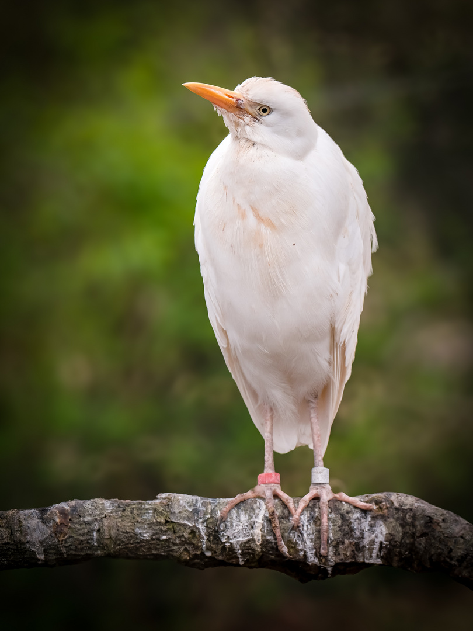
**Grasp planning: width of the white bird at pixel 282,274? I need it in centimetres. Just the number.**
13.7

